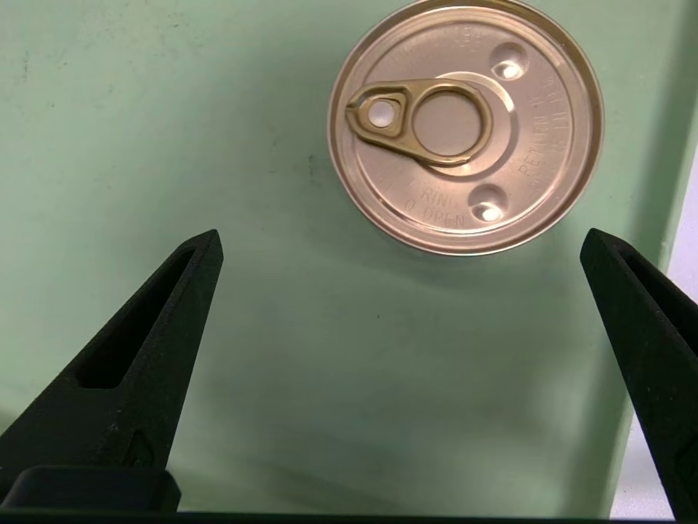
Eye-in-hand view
The distance from the camera to the point at x=325, y=247 comes out to 0.154 m.
The point at x=185, y=46 appears at a camera distance of 0.166 m.
Judging by eye, the point at x=22, y=438 is 0.065 m from the camera.
Of the point at x=302, y=447 and the point at x=350, y=73, the camera is farther from the point at x=302, y=447.
A straight line from the point at x=185, y=46 to the point at x=22, y=438 would be 0.143 m long.
